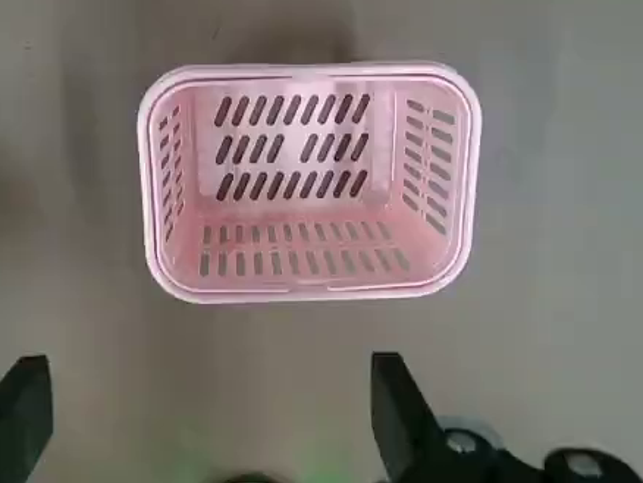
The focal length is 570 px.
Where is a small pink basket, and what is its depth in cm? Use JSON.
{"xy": [298, 182], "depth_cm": 62.0}
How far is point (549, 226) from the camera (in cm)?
63.7
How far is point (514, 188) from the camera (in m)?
0.625
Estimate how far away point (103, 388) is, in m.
0.678
